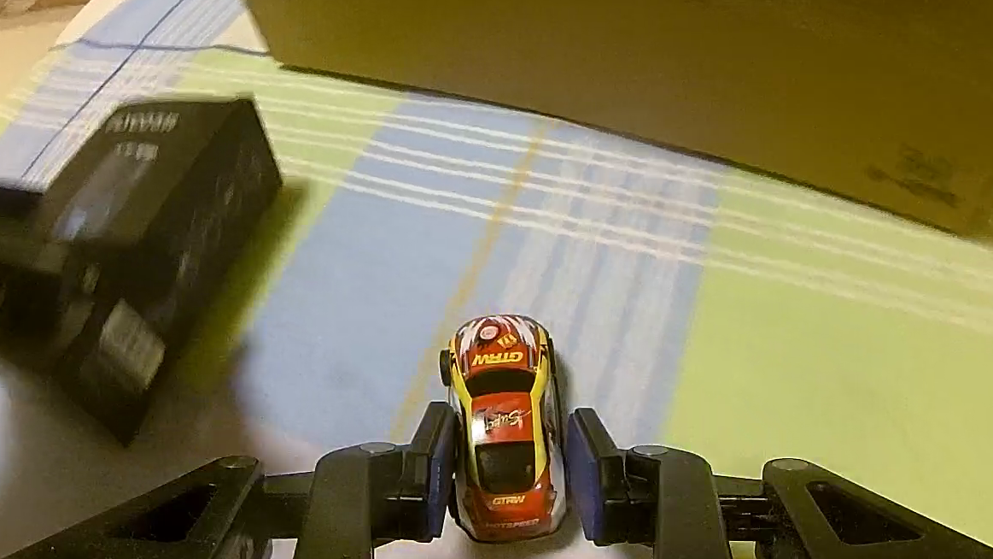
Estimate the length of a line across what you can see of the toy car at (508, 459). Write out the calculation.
Actual span: about 5.2 cm
Edge pixels: (496, 315), (515, 541)
Span in pixels = sqrt((515 - 496)^2 + (541 - 315)^2) = 227 px
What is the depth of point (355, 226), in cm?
23.3
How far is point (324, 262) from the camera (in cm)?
22.5
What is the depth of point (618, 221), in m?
0.220
